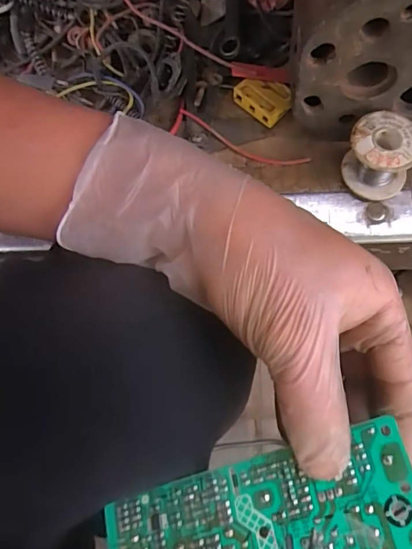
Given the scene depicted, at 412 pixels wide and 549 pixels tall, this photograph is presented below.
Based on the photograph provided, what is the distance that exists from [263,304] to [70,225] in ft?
0.292

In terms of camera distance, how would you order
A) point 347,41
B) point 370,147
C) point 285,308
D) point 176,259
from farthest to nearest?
1. point 370,147
2. point 347,41
3. point 176,259
4. point 285,308

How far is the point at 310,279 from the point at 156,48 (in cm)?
34.4

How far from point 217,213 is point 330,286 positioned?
0.051 meters

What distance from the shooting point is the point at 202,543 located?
0.194 meters

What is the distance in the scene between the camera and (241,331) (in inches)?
6.91

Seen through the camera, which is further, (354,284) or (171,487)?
(171,487)

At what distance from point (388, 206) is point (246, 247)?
24.7 centimetres

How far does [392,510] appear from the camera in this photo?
0.571ft

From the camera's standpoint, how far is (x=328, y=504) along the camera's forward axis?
0.182 metres

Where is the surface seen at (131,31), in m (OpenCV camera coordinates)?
(-0.070, -0.232, 0.425)

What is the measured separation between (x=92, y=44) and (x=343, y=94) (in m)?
0.248

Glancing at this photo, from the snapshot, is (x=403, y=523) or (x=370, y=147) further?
(x=370, y=147)

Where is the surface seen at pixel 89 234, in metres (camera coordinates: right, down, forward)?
(-0.046, -0.018, 0.196)

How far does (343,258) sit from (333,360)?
0.125 ft

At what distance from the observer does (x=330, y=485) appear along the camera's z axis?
18.3 cm

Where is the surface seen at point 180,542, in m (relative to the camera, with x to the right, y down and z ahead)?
(-0.008, 0.101, 0.197)

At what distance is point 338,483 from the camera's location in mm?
182

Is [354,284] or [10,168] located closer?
[354,284]

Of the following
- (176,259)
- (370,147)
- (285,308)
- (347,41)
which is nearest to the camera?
(285,308)

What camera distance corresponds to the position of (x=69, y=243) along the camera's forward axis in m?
0.203

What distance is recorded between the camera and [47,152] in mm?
198

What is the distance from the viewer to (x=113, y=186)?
190 mm
